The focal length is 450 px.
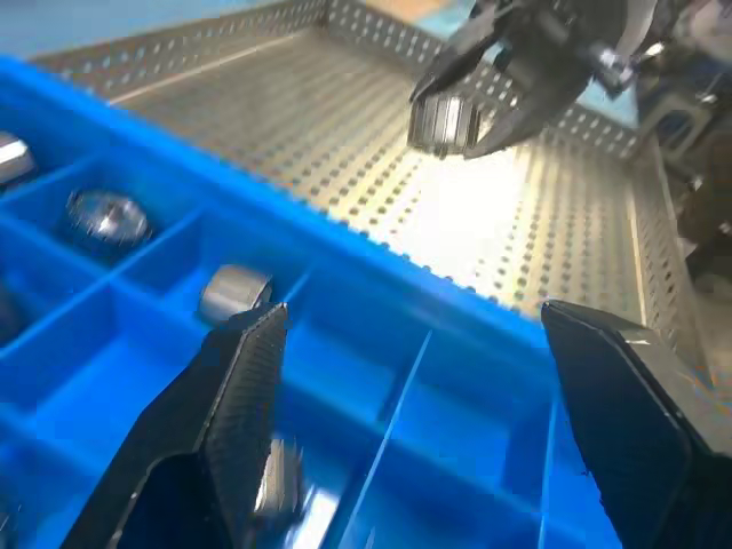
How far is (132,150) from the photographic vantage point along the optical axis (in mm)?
194

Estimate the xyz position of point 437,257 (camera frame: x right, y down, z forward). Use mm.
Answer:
(47, -13, 292)

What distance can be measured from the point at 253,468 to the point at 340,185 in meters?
0.256

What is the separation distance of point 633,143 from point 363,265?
484 millimetres

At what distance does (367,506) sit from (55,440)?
0.101 meters

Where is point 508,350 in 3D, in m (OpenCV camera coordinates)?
(0.056, 0.028, 0.175)

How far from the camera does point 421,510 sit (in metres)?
0.164

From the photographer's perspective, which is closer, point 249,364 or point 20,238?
point 249,364

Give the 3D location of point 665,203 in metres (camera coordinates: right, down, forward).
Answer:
(0.266, -0.067, 0.396)

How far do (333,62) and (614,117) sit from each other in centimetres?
32.6

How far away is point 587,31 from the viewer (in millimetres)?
207

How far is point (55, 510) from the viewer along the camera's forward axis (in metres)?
0.135

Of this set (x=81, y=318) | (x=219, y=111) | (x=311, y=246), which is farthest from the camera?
(x=219, y=111)

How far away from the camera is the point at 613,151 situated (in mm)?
524

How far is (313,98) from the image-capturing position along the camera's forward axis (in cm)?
39.1

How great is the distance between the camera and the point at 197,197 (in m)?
0.194

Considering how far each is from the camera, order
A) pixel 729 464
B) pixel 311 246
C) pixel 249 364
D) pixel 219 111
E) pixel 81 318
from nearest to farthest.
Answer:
pixel 729 464
pixel 249 364
pixel 81 318
pixel 311 246
pixel 219 111

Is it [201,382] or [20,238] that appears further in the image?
[20,238]

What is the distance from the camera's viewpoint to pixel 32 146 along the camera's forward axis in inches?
8.19

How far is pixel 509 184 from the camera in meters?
0.399

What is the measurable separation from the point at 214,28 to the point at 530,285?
1.050 ft

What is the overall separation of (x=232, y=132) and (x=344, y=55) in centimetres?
22.0

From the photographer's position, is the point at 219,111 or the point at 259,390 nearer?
the point at 259,390
